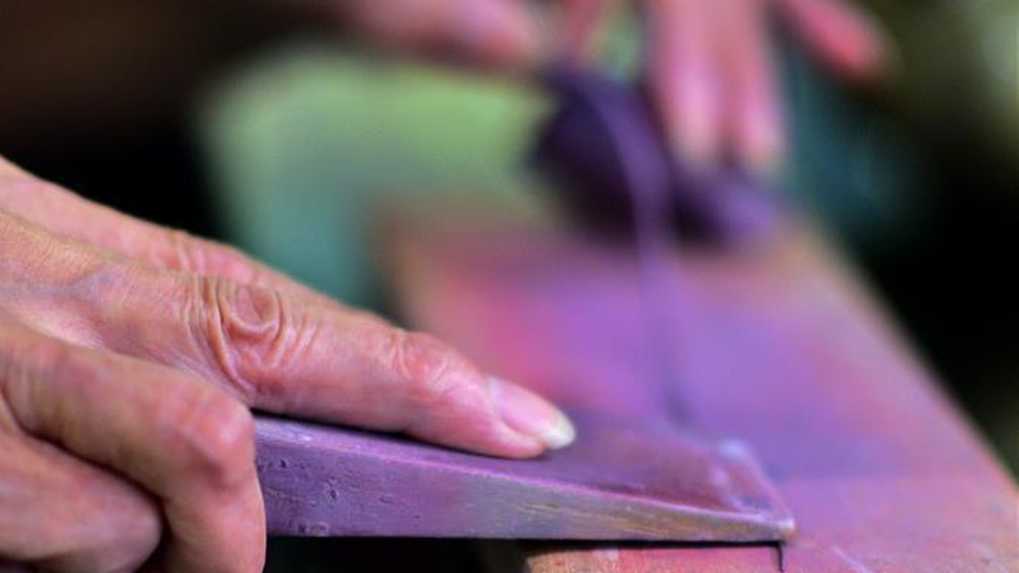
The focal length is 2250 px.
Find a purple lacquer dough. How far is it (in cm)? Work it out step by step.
Pixel: (641, 164)
Edge pixels: (543, 77), (769, 232)
Size in the image = √((769 − 543)² + (232 − 77)²) = 274 px
Physical size ≈ 6.0 cm
Depth = focal length × physical size / size in the image = 2250 × 6.0 / 274 = 49.3 cm
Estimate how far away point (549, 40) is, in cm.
49.7
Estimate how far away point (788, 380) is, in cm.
43.6
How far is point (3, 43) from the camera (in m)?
0.613
